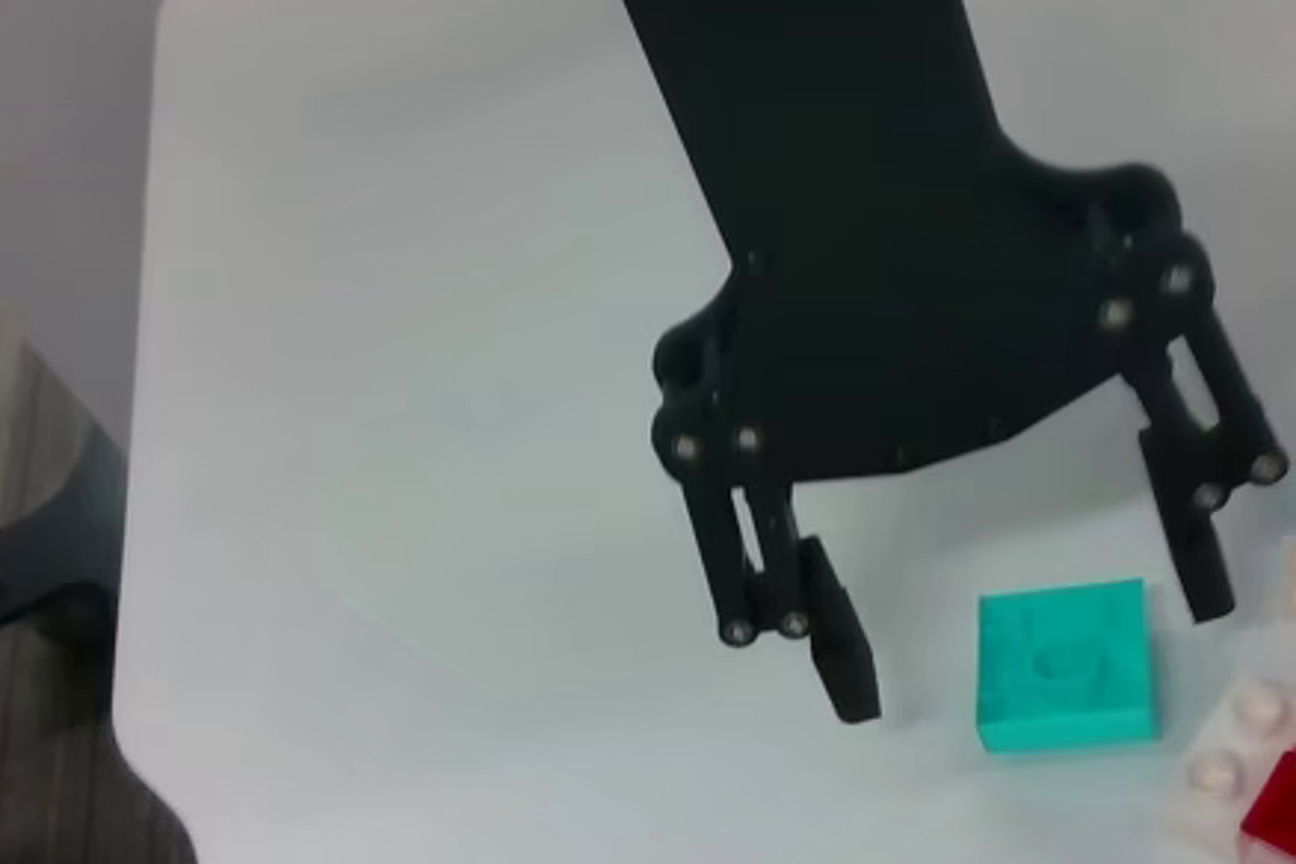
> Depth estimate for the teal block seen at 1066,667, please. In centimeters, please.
roughly 34 cm
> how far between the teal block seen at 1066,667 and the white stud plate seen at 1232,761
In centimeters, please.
roughly 4 cm
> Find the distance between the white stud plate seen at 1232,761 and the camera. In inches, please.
roughly 12 in
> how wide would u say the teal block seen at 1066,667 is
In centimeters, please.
roughly 3 cm
